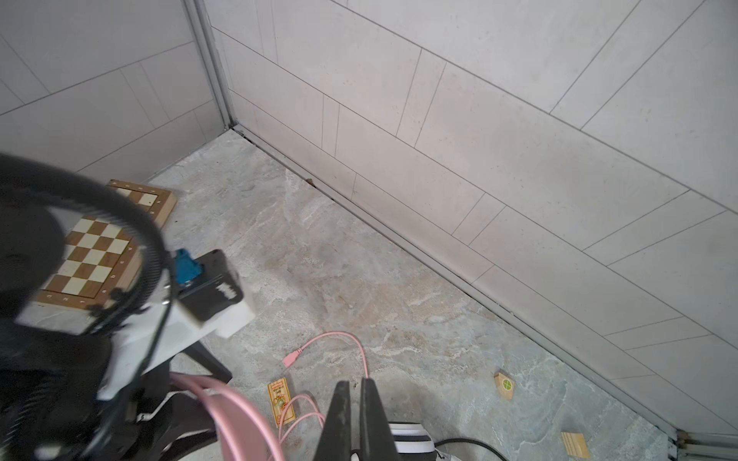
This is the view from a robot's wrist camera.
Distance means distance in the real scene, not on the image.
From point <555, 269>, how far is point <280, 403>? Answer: Roughly 0.49 m
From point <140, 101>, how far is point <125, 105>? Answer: Roughly 0.03 m
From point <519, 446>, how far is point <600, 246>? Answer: Roughly 0.33 m
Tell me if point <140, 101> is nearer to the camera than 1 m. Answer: Yes
